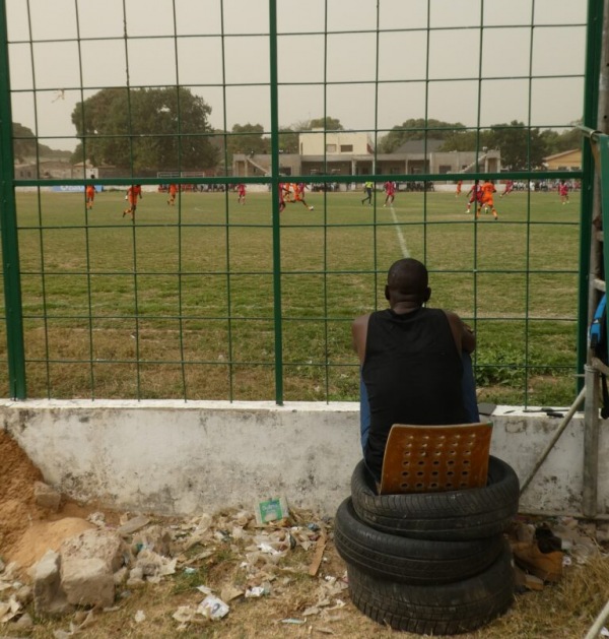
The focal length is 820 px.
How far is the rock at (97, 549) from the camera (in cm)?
425.0
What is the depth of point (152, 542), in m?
4.531
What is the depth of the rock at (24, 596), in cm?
407.8
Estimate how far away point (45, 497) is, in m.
4.922
